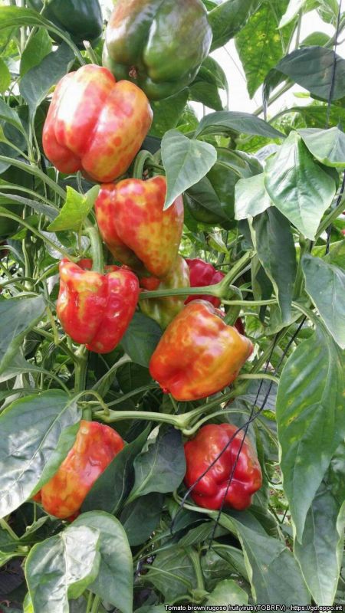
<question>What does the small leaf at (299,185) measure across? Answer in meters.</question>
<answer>0.050</answer>
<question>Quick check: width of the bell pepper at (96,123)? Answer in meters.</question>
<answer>0.087</answer>
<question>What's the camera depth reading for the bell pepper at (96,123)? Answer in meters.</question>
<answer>0.755</answer>
